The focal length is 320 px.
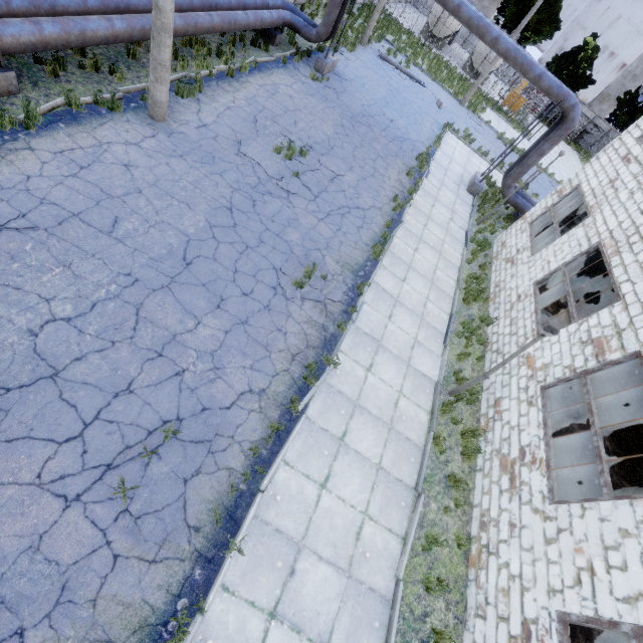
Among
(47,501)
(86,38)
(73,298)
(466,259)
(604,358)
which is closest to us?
(47,501)

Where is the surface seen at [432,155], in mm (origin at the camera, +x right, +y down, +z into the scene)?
(6237, -9342, 18062)

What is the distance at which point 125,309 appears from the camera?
623 centimetres

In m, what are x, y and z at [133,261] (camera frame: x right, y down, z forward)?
(-3.99, -1.27, 6.81)

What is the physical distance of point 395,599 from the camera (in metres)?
5.70

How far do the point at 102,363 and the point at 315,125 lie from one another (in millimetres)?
12635

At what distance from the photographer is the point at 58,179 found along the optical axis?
701 cm

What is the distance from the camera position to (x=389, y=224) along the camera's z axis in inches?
468

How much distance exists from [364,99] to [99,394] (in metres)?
19.2

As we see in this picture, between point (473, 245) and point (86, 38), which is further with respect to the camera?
point (473, 245)

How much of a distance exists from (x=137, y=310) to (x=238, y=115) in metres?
8.78

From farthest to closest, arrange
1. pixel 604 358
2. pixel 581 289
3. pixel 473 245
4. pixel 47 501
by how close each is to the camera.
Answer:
1. pixel 581 289
2. pixel 473 245
3. pixel 604 358
4. pixel 47 501

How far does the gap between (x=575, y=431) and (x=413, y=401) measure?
6.04m

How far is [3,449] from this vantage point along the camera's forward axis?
4.52 m

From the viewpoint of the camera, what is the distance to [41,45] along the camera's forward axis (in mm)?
7461

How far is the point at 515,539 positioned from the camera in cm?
622

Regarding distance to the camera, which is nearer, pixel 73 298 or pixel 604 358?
pixel 73 298

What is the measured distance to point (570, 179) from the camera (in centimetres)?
1305

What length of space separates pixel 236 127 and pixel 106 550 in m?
11.8

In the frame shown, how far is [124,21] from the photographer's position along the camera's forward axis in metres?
8.91

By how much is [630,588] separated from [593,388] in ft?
31.4

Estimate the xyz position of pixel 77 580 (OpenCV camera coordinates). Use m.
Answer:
(-3.19, 3.39, 4.21)

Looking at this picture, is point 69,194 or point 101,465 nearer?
point 101,465
